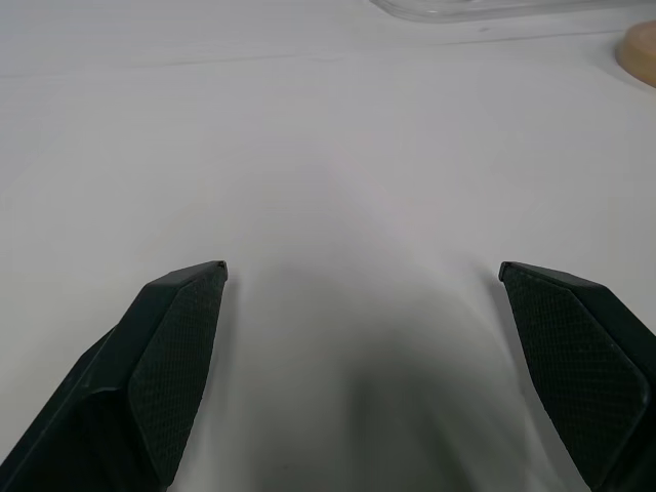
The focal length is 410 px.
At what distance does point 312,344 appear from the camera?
10.2cm

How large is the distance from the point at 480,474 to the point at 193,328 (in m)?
0.07

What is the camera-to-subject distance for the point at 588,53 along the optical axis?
0.25 m

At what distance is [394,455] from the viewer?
3.39 inches

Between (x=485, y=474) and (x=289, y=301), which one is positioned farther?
(x=289, y=301)

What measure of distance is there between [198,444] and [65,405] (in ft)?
0.12

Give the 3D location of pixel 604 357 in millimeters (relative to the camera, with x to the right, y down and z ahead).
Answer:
(43, 17, 63)

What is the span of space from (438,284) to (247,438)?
0.211 ft

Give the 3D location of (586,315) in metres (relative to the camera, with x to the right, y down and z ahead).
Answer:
(0.044, 0.012, 0.068)

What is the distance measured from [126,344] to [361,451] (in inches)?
2.12

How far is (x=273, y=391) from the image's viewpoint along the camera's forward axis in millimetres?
94

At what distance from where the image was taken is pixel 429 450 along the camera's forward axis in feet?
0.28

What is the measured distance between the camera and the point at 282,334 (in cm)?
10.4

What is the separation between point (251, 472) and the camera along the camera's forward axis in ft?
0.27

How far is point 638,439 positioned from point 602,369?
10 mm

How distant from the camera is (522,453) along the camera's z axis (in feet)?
0.28

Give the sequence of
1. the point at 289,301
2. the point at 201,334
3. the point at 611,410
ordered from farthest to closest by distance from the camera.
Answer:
the point at 289,301 > the point at 201,334 > the point at 611,410

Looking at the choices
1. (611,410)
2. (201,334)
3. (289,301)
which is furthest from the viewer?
(289,301)

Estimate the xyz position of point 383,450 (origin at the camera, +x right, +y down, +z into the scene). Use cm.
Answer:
(1.2, 4.4, 8.7)

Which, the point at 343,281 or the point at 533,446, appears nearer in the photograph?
the point at 533,446

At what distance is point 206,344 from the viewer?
0.272 feet

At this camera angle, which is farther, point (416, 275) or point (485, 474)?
point (416, 275)

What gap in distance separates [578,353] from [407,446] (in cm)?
4.0
